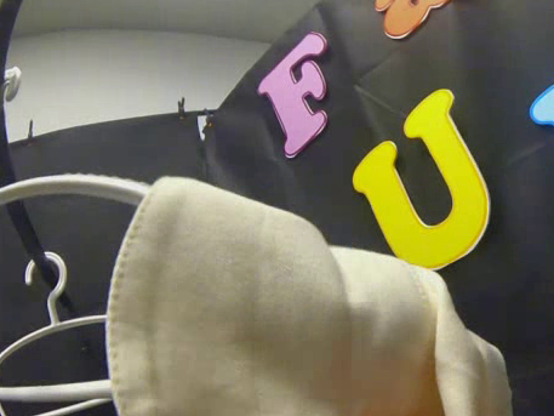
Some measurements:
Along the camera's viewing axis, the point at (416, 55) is 70.3 cm out.
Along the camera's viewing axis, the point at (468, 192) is 59.5 cm out.
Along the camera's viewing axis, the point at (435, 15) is 66.8 cm out.
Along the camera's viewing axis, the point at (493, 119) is 55.8 cm out.
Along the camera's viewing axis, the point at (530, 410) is 48.3 cm out.
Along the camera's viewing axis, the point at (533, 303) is 49.1 cm out.
